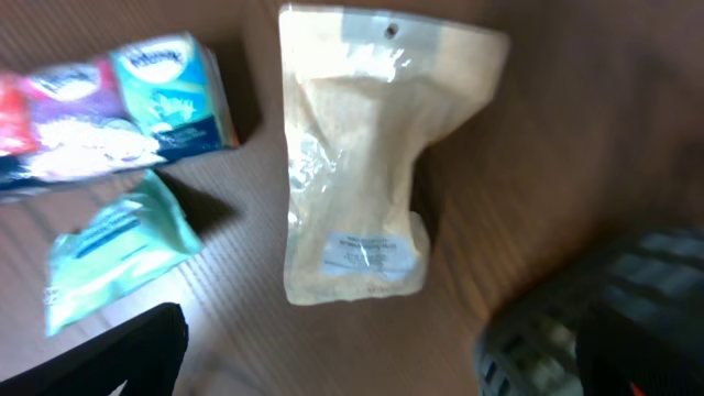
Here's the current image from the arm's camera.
Q: How far does the arm still need to advance before the fingertips are even with the colourful tissue pack at [118, 111]?
A: 146 millimetres
Q: find the forward offset of the teal packet from the fingertips along the gripper's pointing direction
A: 127 millimetres
Q: tool tip to the beige pouch, distance please
A: 208 millimetres
Q: From the wrist cam's point of view, where is the colourful tissue pack at [118, 111] relative to the gripper's aim, horizontally and vertically?
A: left: 144 millimetres, up: 25 millimetres
Q: Which direction, left or right, aligns the end effector with the teal packet?
A: left
